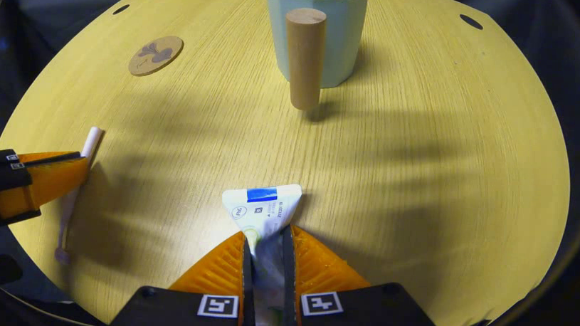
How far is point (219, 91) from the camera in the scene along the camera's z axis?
20.3cm

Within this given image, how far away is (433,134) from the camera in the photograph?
0.17 meters

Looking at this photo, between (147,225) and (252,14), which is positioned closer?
(147,225)

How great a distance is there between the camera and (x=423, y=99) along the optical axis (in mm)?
188

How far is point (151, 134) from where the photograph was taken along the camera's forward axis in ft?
0.62

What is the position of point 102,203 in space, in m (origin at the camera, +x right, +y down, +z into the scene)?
(-0.179, 0.051, 0.163)

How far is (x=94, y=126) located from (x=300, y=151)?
234 mm

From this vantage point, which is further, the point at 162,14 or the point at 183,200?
the point at 162,14

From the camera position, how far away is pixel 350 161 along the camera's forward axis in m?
0.17

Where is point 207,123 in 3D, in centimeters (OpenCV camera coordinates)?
(-7.3, -3.9, 19.0)

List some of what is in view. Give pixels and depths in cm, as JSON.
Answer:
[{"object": "white toothpaste tube", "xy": [262, 208], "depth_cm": 14.1}, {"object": "toothbrush", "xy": [91, 139], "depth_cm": 18.1}, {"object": "pale blue cup", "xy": [319, 28], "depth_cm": 10.0}]

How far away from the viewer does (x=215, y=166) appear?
6.87 inches

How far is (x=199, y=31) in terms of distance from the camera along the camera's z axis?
0.814ft

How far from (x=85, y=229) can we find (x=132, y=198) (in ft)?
0.26

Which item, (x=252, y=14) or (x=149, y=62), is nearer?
(x=149, y=62)

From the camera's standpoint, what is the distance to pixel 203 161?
176 millimetres

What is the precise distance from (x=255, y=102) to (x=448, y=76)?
223 mm

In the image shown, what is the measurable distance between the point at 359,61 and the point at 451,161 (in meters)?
0.14
